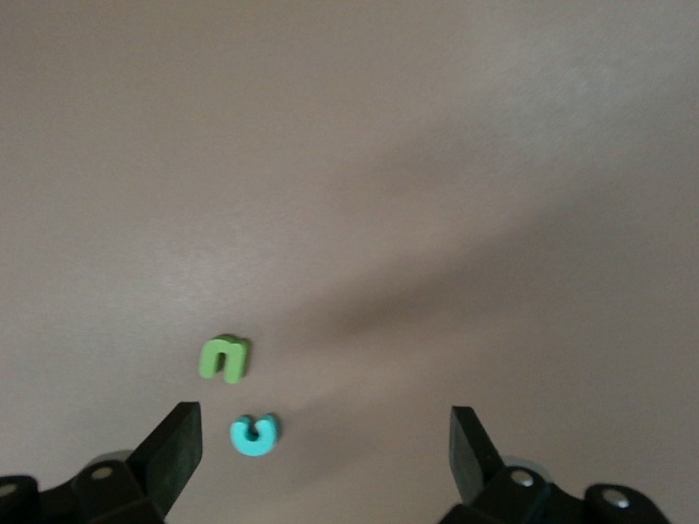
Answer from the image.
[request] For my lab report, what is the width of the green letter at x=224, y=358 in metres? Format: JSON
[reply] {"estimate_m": 0.026}
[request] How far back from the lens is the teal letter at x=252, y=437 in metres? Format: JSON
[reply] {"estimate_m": 0.245}
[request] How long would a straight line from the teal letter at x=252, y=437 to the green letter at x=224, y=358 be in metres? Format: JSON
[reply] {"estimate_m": 0.049}
